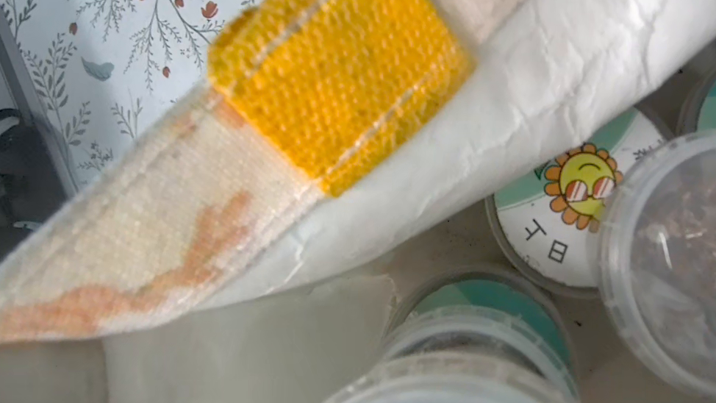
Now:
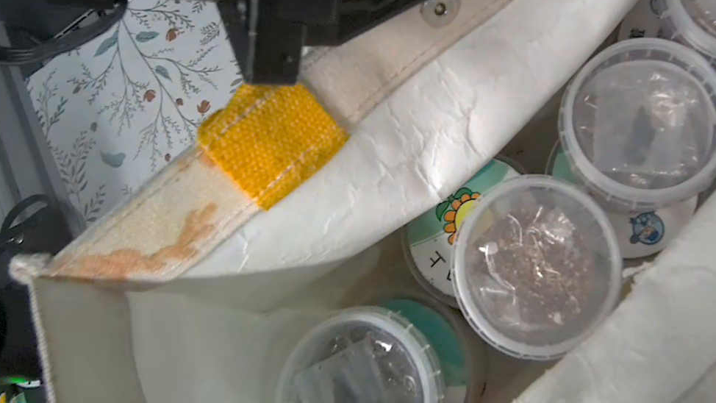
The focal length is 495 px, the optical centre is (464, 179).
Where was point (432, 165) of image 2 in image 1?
[589, 108]
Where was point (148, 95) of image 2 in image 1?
out of view
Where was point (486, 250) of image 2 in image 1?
[657, 238]
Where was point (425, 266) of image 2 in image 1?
[518, 238]
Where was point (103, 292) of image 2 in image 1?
moved
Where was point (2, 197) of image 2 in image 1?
out of view
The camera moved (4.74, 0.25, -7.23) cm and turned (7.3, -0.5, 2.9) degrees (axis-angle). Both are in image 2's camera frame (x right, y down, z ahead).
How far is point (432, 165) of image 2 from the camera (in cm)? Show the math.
Same point in image 1: (589, 108)
Lens distortion: small
Without the rotation = (589, 108) rotated by (-7.3, 0.5, -2.9) degrees = (590, 165)
Shift in x = 590 - 432 = 158 px
Pixels from centre = 590 - 464 = 126 px
Depth = (focal length × move right - pixels from centre × move ahead) / shift = (495 × 4.74 - 126 × (-7.23)) / 158 = (2346.3 - (-910.98)) / 158 = 3257.28 / 158 = 20.6 cm
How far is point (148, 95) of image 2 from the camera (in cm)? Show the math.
Same point in image 1: out of view, so can't triangulate
Depth by eye ≈ 44.4 cm
